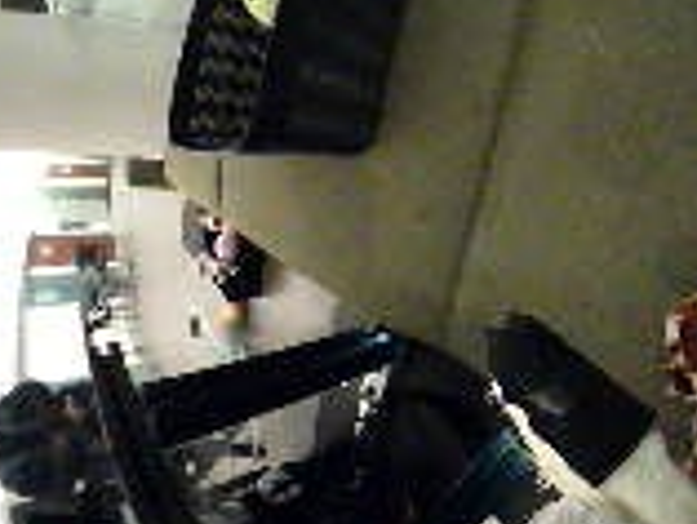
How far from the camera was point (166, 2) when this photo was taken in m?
3.03

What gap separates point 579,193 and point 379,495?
57.5 cm

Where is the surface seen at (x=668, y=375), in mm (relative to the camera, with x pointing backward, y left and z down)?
(-163, -222, 85)

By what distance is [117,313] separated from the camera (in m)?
5.43

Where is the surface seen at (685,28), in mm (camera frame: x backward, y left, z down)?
(-125, -228, -172)

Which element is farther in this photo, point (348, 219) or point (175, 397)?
point (348, 219)

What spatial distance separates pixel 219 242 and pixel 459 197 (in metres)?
1.28

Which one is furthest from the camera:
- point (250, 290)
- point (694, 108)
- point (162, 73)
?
point (250, 290)

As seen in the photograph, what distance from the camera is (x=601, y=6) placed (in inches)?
6.66

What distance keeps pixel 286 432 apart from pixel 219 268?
0.87 metres

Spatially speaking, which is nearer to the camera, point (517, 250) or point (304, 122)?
point (517, 250)

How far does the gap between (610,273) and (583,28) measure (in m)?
0.20

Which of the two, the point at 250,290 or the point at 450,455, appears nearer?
the point at 450,455

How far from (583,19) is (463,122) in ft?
0.45

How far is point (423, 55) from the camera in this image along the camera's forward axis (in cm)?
29.7

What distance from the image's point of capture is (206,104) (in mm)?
474

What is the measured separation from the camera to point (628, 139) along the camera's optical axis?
0.574 feet

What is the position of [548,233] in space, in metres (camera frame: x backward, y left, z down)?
(-0.229, -0.152, -0.022)

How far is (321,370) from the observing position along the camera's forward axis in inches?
15.80

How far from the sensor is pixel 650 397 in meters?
0.17

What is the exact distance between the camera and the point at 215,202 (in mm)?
740

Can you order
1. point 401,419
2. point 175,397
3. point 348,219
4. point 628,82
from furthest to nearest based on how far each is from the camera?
1. point 401,419
2. point 348,219
3. point 175,397
4. point 628,82

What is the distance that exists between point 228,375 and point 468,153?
318 mm
